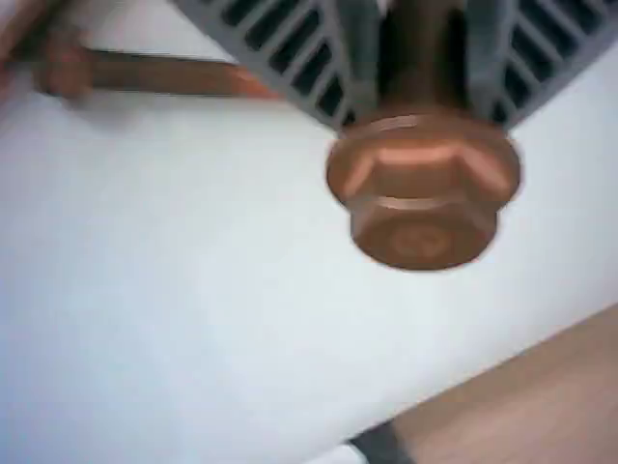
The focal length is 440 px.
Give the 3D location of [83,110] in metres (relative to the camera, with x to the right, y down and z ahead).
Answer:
(-0.123, -0.066, 0.252)

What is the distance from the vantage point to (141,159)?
0.250 meters

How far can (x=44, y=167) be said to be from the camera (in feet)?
0.853

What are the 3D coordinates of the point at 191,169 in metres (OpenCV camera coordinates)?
(-0.060, -0.032, 0.247)

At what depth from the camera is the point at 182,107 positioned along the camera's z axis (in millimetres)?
245

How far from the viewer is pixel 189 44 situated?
239 mm

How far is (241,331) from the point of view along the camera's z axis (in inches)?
10.29

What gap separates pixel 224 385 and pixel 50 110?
19.0 centimetres

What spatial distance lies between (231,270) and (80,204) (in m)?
0.097

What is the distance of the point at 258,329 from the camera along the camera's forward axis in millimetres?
260

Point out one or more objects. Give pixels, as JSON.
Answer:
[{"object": "loose bolt", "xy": [163, 75]}, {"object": "copper bolt", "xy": [423, 189]}]

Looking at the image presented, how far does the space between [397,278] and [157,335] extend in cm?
14.7

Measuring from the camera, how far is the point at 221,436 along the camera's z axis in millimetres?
273

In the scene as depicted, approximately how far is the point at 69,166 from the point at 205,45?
0.106 m

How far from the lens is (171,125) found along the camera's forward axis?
24.6 cm
